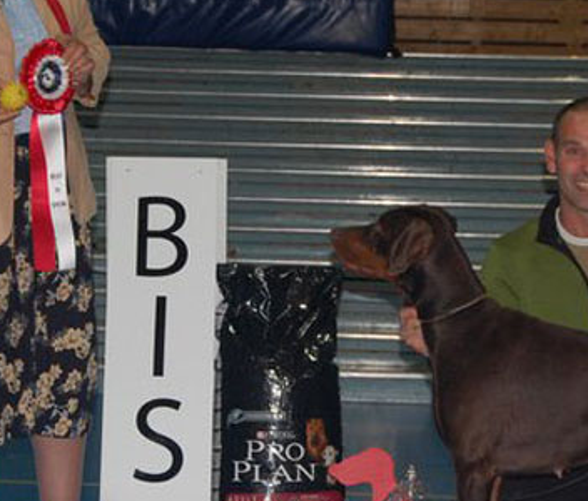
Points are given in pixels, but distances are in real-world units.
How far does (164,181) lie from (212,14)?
4.69 metres

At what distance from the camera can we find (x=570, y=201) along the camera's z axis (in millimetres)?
3849

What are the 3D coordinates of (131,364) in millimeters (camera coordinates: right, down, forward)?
(-437, 307, 4235)

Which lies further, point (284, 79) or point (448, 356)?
point (284, 79)

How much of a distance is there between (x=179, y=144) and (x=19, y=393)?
5039 mm

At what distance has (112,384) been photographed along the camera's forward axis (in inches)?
166

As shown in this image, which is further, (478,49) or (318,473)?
(478,49)

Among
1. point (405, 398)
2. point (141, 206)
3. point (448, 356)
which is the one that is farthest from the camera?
point (405, 398)

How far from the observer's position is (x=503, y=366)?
137 inches

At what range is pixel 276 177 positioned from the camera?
8683 mm

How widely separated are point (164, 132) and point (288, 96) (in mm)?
726

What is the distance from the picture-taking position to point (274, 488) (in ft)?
14.7

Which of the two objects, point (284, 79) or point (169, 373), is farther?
point (284, 79)

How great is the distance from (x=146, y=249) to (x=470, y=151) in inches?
184

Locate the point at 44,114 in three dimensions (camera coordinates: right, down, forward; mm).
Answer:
(-584, -318, 3691)

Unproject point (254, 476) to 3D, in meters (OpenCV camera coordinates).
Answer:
(-0.11, 0.65, 4.49)

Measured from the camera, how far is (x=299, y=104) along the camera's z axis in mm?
8850

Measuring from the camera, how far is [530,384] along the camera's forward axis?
3471 mm

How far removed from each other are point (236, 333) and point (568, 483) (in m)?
1.14

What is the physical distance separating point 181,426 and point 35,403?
56 centimetres

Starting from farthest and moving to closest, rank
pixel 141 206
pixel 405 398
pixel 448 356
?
pixel 405 398, pixel 141 206, pixel 448 356

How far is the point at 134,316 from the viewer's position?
167 inches

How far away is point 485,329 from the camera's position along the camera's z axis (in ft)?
11.6
